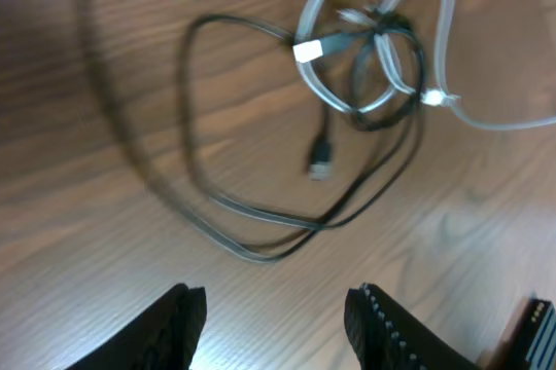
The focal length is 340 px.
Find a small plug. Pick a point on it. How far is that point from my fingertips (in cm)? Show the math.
Where the fingertips would meet: pixel (273, 303), depth ≈ 9.5 cm
Small plug: pixel (321, 148), depth ≈ 27.8 cm
Forward = object depth - fingertip depth = 27.8 - 9.5 = 18.3 cm
Right of the fingertips ≈ 3.8 cm
Down from the fingertips ≈ -6.4 cm
Straight-line distance = √(forward² + right² + down²) = √(18.3² + 3.8² + (-6.4)²) = 19.8 cm
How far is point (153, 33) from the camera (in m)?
0.21
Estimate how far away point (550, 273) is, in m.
0.49
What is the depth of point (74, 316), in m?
0.18
